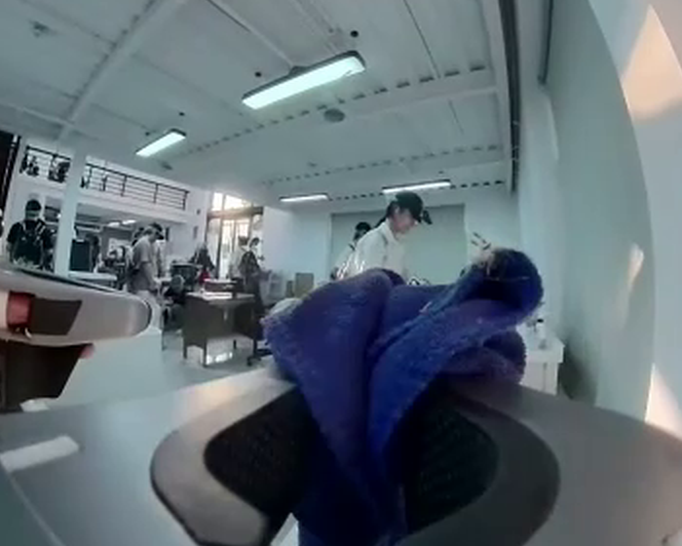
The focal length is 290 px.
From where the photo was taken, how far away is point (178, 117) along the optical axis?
10.338 feet

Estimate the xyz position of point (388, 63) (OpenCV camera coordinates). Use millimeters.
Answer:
(393, -1790, 2100)

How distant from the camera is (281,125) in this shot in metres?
3.222

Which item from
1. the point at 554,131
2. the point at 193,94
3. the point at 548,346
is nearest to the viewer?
the point at 548,346

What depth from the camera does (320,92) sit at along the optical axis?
8.581ft

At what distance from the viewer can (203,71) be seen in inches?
88.43

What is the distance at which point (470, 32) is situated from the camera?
5.296ft

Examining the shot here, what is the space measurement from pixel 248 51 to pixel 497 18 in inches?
77.45

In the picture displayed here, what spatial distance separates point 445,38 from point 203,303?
140.65 inches

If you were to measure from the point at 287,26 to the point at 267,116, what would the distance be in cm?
147.1

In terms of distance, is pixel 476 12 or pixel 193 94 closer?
pixel 476 12

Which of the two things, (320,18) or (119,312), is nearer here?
(119,312)

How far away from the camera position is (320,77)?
188.3 cm

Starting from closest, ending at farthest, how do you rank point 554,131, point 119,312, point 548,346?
point 119,312 → point 548,346 → point 554,131

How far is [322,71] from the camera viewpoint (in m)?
1.818

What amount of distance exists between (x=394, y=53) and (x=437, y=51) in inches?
14.21

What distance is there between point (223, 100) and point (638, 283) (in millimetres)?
3608

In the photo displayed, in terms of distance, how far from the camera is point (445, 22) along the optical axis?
1556 millimetres

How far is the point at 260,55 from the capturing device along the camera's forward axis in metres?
2.049

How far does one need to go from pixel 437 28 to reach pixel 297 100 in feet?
5.426

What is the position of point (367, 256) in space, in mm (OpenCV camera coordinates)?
(146, -90, 1637)

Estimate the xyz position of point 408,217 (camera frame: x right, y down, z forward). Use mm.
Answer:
(380, -309, 1611)
